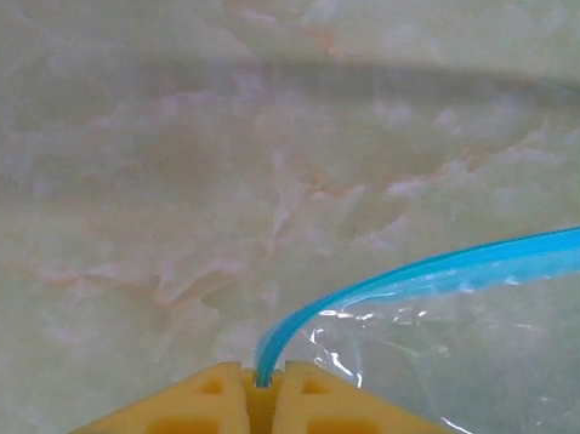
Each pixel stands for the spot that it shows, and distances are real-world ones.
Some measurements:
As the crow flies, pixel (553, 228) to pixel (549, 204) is 0.010 metres.
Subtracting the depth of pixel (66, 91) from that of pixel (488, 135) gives 0.032 metres.
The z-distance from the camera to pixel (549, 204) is 0.204 metres.
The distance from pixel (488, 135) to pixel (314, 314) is 0.103 metres.
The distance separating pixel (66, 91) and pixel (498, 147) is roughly 0.172 metres.
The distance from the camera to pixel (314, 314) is 0.179 metres.
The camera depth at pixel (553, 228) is 0.203 metres.
